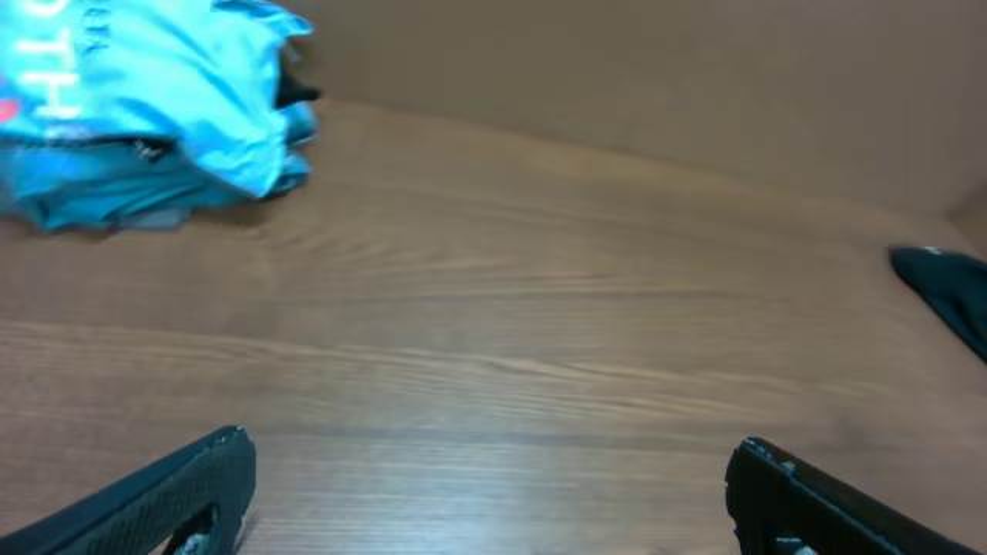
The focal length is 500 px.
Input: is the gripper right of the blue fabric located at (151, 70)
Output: Yes
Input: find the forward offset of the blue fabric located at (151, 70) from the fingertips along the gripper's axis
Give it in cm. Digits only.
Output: 33.7
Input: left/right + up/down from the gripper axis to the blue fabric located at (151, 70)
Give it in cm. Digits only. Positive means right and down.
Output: -26.1, -4.9
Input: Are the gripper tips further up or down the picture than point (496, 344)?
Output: Down
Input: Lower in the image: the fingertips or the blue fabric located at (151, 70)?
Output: The fingertips
